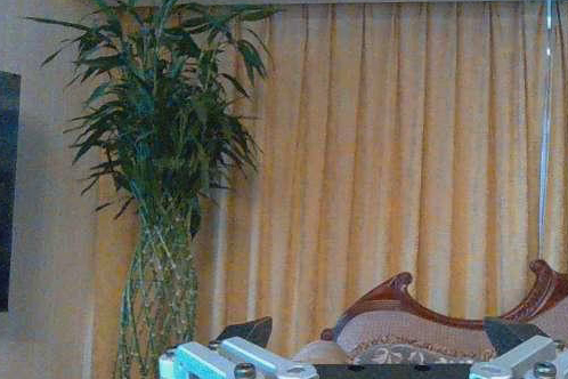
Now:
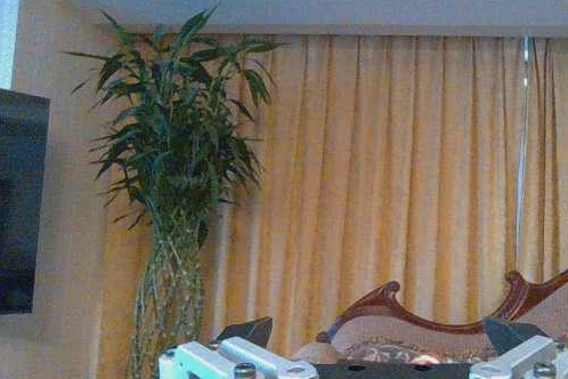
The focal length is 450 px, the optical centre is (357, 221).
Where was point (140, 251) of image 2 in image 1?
[129, 242]
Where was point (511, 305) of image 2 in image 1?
[537, 297]
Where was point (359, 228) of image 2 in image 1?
[367, 215]
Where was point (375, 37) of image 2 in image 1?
[382, 4]
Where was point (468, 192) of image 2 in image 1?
[485, 173]
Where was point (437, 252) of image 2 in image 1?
[452, 240]
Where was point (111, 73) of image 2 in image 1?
[90, 47]
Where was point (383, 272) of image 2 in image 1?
[394, 262]
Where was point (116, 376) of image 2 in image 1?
[110, 376]
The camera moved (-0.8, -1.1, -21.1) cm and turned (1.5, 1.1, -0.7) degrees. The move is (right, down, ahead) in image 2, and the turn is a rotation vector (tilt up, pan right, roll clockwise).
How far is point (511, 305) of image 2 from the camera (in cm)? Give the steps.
In image 1: (537, 297)
Lens distortion: small
Without the rotation = (537, 297) rotated by (-1.5, -1.1, 0.7) degrees = (527, 311)
Shift in x = 527 - 511 = 16 px
Pixels from centre = 527 - 357 = 170 px
Depth = (focal length * move right - pixels from centre * move ahead) / shift = (450 * (-0.8) - 170 * (-21.1)) / 16 = (-360 - (-3587)) / 16 = 3227 / 16 = 201.7 cm
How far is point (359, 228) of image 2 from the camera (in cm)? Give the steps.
In image 1: (367, 215)
Lens distortion: small
Without the rotation = (367, 215) rotated by (-1.5, -1.1, 0.7) degrees = (358, 227)
Shift in x = 358 - 359 = -1 px, too small to triangulate
Estimated depth ~ 262.8 cm
